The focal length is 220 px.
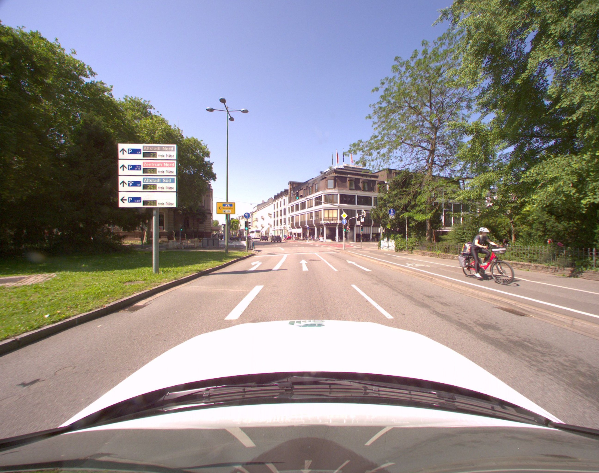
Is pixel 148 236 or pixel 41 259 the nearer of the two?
pixel 41 259

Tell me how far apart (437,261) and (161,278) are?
13.3 metres

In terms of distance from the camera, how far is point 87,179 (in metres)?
13.8

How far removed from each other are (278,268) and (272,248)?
1760 cm

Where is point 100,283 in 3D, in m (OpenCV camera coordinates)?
(-5.83, 1.37, 6.42)

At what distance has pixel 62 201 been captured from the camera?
449 inches

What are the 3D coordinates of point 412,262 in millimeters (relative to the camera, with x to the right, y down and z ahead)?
(5942, 1493, 12252)

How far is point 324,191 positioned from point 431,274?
140 feet

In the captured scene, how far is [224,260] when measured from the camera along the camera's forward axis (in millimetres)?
13595

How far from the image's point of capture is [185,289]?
6.76m

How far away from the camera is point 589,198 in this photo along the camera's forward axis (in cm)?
652

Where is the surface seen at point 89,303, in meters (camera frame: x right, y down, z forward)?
(-4.59, 1.44, 4.81)

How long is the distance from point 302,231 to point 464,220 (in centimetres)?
5104

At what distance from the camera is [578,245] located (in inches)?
308

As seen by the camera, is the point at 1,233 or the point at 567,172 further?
the point at 1,233

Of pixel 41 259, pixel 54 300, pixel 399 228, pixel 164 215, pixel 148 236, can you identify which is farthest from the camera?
pixel 164 215

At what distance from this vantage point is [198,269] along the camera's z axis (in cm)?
964

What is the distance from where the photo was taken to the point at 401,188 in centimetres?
2141

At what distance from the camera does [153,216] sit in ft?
56.8

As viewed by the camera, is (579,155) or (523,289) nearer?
(523,289)

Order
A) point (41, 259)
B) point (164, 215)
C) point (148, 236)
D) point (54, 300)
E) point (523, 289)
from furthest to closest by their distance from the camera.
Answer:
point (164, 215) → point (148, 236) → point (41, 259) → point (523, 289) → point (54, 300)

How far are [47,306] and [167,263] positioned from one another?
7.02 metres

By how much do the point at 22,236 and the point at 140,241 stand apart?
28298mm
